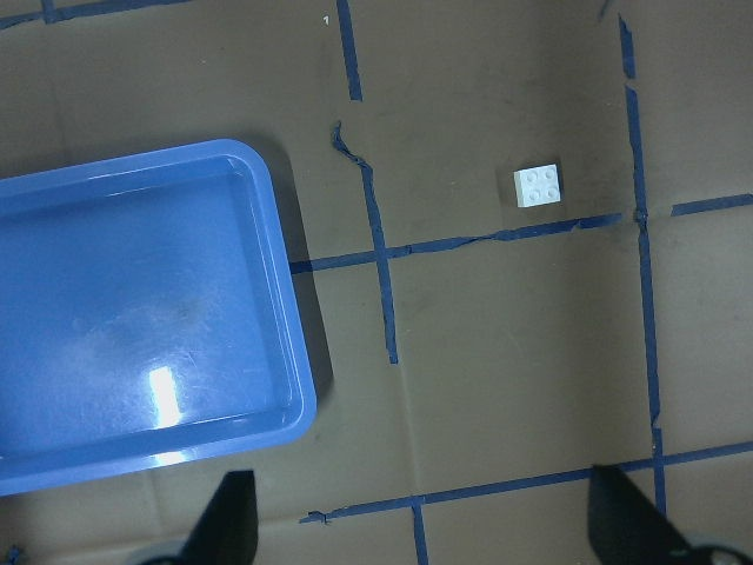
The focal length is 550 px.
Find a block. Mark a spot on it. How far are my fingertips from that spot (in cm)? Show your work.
Where the fingertips would meet: at (419, 479), depth ≈ 16.0 cm
Block: at (538, 184), depth ≈ 46.4 cm
Ahead = object depth - fingertip depth = 46.4 - 16.0 = 30.4 cm
Right of the fingertips ≈ 12.3 cm
Down from the fingertips ≈ -14.1 cm
Straight-line distance = √(ahead² + right² + down²) = √(30.4² + 12.3² + (-14.1)²) = 35.7 cm
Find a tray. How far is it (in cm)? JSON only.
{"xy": [304, 390], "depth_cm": 47.3}
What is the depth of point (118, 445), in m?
0.496
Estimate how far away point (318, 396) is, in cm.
50.6
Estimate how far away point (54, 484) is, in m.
0.479
